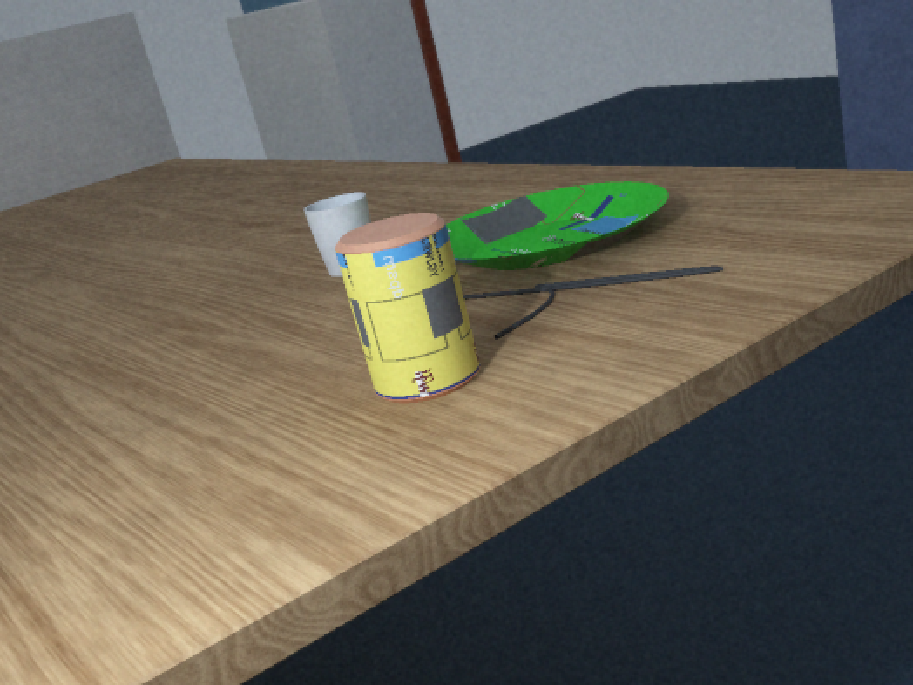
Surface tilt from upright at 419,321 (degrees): 0
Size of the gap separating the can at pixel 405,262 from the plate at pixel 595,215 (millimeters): 164
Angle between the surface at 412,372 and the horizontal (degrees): 90
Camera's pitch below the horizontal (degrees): 18
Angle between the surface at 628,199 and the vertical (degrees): 60
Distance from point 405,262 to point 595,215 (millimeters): 426
